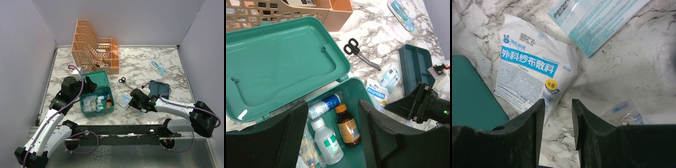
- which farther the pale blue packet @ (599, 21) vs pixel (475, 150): The pale blue packet @ (599, 21).
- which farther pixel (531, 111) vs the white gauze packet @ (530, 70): The white gauze packet @ (530, 70).
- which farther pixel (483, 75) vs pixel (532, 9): Pixel (483, 75).
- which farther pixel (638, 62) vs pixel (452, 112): Pixel (452, 112).
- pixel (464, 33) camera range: 19.6 cm.
